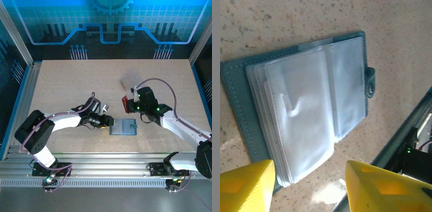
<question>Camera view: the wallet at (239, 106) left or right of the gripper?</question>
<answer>left</answer>
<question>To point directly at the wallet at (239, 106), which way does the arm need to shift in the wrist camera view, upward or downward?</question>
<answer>up</answer>
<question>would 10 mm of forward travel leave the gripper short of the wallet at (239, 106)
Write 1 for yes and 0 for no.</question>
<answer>1</answer>
